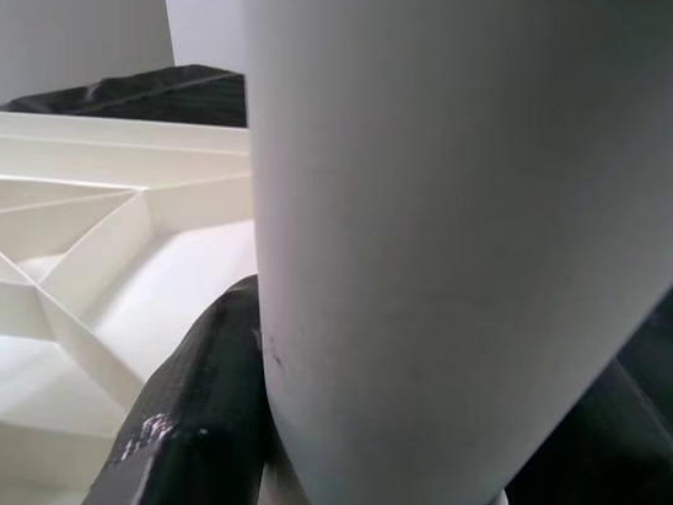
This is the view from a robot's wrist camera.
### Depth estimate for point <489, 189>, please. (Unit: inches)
Approximately 1.7 inches.

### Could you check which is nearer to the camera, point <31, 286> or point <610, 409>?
Point <610, 409>.

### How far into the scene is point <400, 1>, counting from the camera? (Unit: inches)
Approximately 1.5 inches.

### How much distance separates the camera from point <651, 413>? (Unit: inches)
Approximately 2.4 inches.

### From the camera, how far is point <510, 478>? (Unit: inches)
Approximately 2.5 inches.

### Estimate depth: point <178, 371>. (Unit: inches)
Approximately 2.4 inches.

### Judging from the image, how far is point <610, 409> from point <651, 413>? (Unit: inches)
Approximately 0.2 inches.

